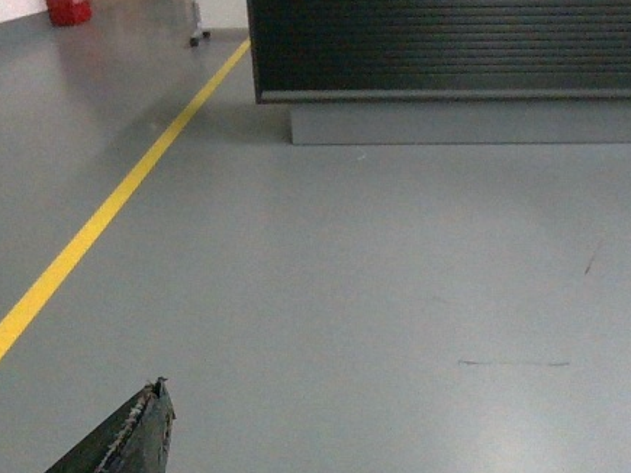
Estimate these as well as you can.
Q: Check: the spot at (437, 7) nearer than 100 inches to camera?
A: yep
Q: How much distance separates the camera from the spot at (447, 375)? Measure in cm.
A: 91.3 centimeters or so.
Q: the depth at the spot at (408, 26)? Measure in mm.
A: Looks like 1633 millimeters.
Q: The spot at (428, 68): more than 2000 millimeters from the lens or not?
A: nope
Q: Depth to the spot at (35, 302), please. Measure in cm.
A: Estimated at 115.5 centimeters.
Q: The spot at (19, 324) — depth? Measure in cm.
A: Maybe 109.6 centimeters.
